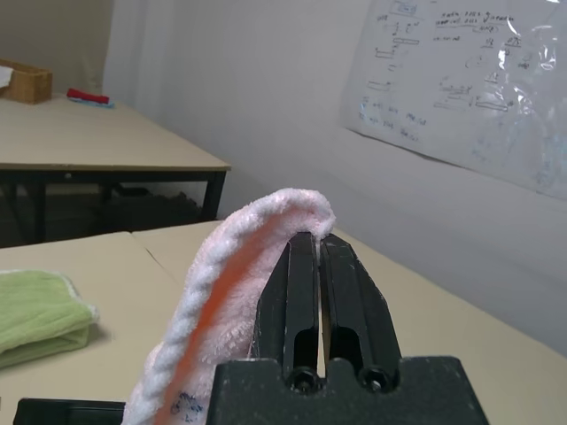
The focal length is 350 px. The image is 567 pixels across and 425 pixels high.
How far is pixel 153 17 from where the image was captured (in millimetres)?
2345

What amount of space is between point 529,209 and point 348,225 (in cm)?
63.8

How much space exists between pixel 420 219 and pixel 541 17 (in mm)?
675

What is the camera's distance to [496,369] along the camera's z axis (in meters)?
0.65

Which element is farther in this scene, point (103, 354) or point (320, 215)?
point (103, 354)

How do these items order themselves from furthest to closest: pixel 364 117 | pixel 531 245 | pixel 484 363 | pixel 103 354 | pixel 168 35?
pixel 168 35, pixel 364 117, pixel 531 245, pixel 484 363, pixel 103 354

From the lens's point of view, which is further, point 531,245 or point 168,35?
point 168,35

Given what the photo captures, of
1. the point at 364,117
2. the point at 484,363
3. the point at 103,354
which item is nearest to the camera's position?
the point at 103,354

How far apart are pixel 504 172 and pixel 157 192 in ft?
7.38

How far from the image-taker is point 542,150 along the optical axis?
97.9cm

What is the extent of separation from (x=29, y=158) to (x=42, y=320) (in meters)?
0.83

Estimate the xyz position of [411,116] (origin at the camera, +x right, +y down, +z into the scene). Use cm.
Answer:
(47.5, -34.5, 122.4)

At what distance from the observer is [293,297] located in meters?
0.09

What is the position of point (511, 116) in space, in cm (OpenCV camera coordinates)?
(69.7, -28.9, 101.8)

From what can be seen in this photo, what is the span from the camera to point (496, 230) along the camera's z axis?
1.08 m

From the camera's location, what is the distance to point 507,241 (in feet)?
3.51

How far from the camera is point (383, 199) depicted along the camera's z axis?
1346mm

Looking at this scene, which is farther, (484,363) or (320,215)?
(484,363)

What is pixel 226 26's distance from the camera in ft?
6.09

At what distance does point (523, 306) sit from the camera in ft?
3.46

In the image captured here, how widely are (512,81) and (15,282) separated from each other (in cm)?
127.6

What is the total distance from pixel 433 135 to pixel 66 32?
224.6 centimetres

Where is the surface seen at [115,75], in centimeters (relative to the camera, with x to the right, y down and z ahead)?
(-115.7, -98.3, 244.8)
